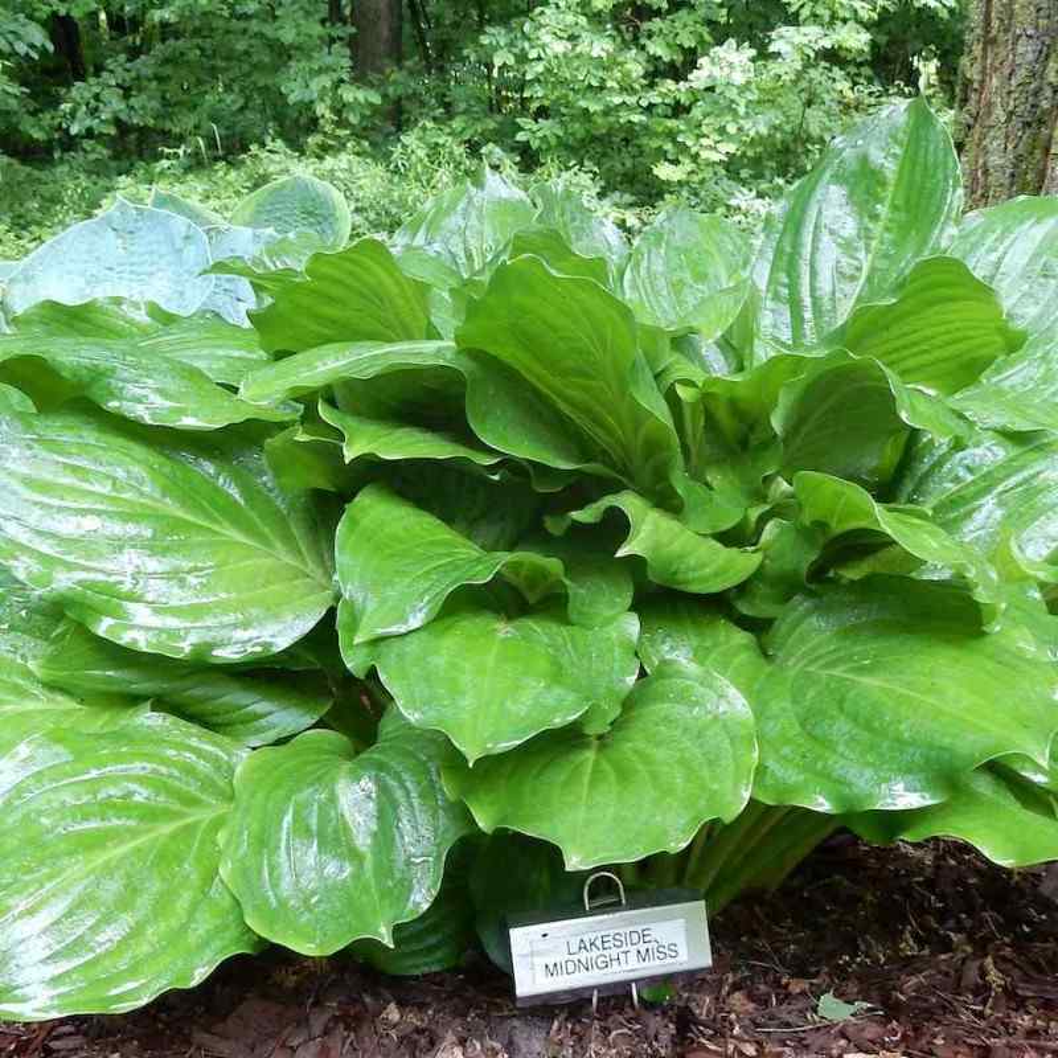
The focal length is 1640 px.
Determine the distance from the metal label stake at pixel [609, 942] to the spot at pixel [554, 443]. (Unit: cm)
~22.9 cm
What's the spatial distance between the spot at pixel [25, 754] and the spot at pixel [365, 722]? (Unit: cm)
~18.8 cm
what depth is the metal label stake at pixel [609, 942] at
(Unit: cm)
~73.1 cm
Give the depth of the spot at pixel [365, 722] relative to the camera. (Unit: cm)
~84.0 cm
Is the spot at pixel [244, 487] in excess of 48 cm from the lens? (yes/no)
yes
